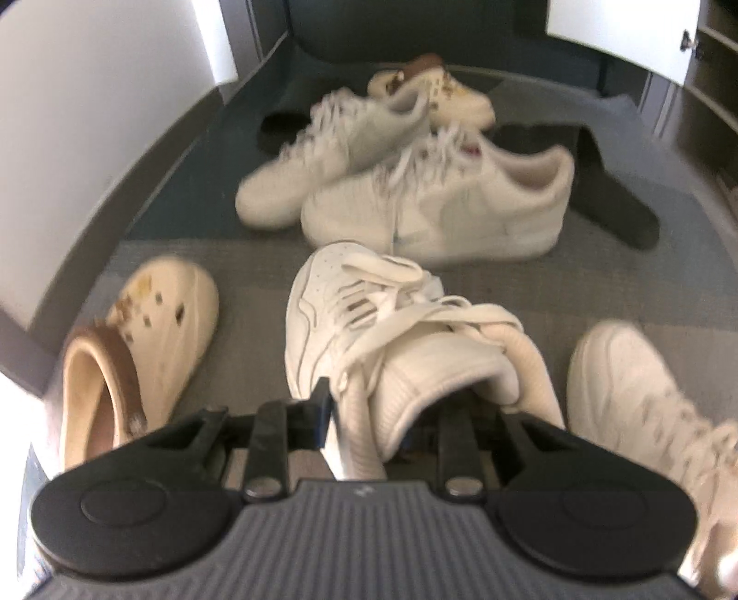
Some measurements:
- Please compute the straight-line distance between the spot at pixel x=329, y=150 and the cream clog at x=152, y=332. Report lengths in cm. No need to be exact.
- About 25 centimetres.
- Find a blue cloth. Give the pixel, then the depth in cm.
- Not found.
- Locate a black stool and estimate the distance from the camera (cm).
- No black stool in view.
